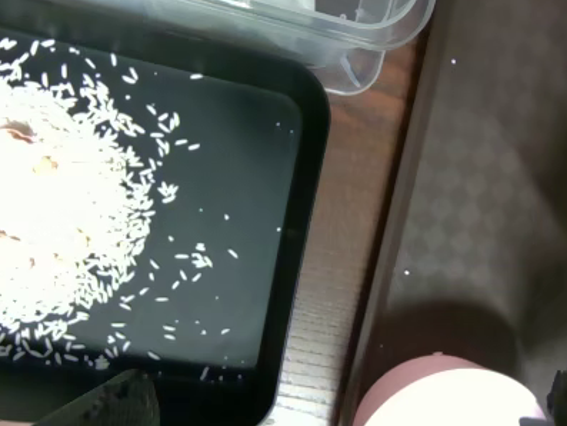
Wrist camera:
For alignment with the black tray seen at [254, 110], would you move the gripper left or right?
Left

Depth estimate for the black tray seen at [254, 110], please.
24.9 cm

